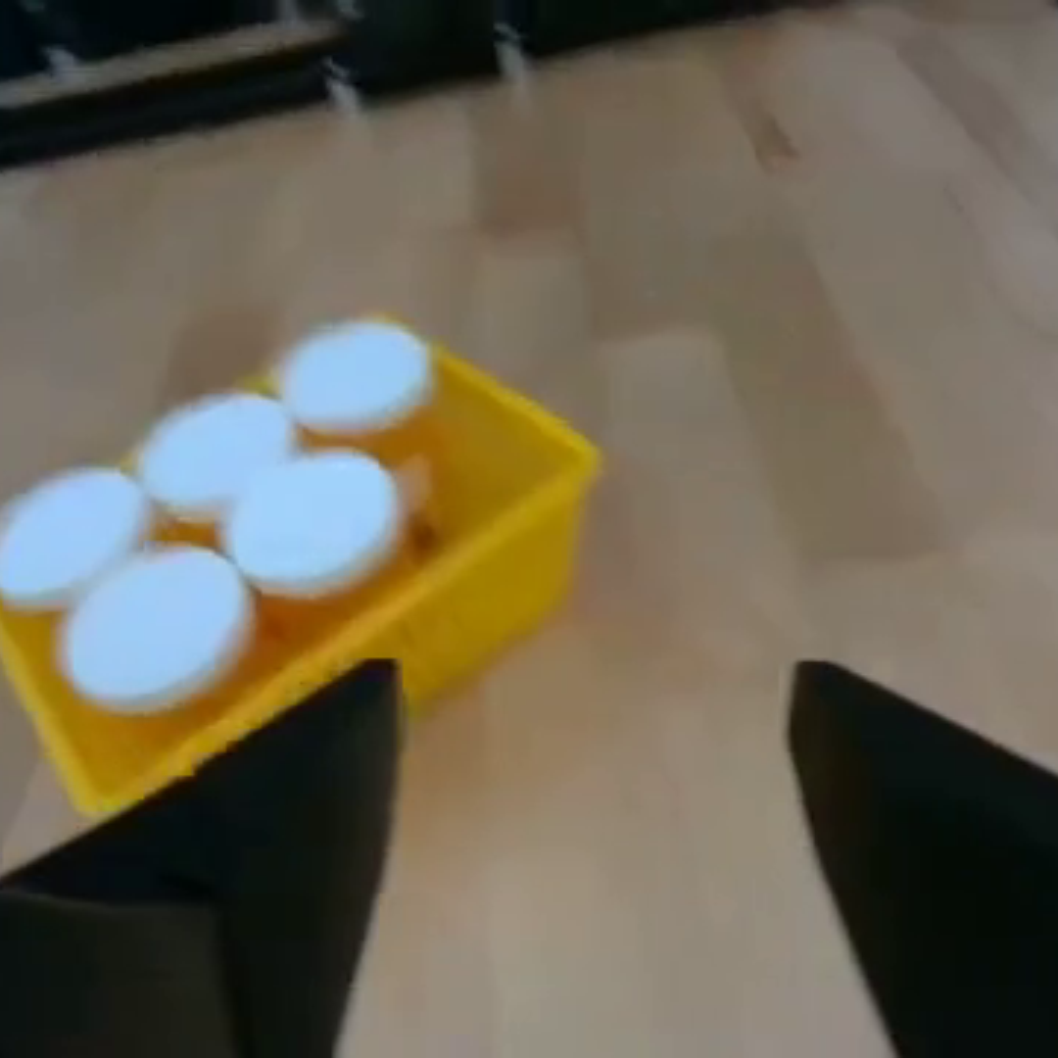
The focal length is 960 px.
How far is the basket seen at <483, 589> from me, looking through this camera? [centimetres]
Looks like 24.7 centimetres.
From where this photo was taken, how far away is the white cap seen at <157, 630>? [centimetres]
Estimated at 21.4 centimetres.
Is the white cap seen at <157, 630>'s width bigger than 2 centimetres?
yes
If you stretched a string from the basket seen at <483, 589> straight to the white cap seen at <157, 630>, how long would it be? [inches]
Close to 3.2 inches.
